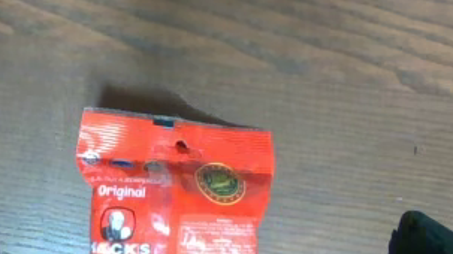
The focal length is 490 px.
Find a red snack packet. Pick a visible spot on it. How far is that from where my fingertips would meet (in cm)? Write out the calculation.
Where the fingertips would meet: pixel (185, 238), depth ≈ 9.5 cm
Red snack packet: pixel (178, 175), depth ≈ 25.6 cm
Ahead = object depth - fingertip depth = 25.6 - 9.5 = 16.1 cm
Right of the fingertips ≈ -0.5 cm
Down from the fingertips ≈ 2.4 cm
Straight-line distance = √(ahead² + right² + down²) = √(16.1² + (-0.5)² + 2.4²) = 16.3 cm
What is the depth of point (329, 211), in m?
0.292
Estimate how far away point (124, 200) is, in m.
0.244
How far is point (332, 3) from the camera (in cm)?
31.2
